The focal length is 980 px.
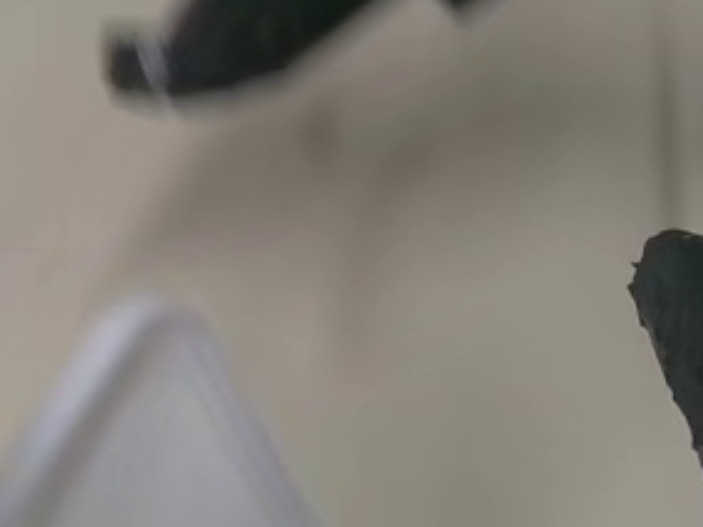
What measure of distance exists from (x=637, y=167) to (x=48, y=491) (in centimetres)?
25.4

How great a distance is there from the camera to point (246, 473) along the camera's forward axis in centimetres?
21.4

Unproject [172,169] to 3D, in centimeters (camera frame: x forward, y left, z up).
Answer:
(38.0, 7.0, 3.7)

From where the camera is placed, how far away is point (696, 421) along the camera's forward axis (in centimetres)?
9.7

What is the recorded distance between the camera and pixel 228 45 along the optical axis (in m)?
0.26

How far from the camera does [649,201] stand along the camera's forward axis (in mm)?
339

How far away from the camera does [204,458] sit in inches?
7.86

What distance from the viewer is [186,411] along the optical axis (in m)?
0.19

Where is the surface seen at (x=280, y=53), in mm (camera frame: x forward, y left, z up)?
(259, 19, 56)

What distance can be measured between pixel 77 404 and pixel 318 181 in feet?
0.68

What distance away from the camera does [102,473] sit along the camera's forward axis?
17.2cm

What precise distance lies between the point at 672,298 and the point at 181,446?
4.56 inches

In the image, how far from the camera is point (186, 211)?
36.0 centimetres

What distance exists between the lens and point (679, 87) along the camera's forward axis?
383 mm

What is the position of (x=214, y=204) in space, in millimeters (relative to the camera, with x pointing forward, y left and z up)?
(362, 51, 22)
